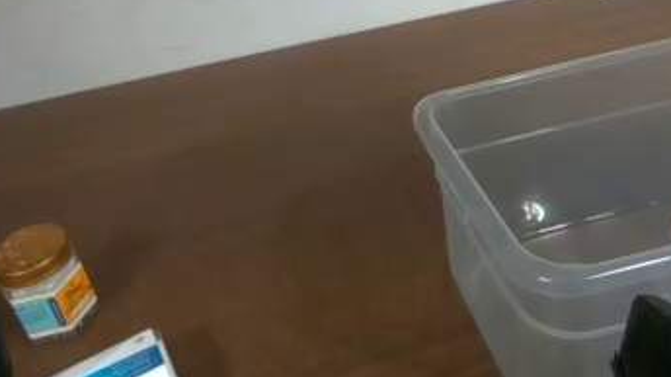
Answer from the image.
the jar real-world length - 5.9 centimeters
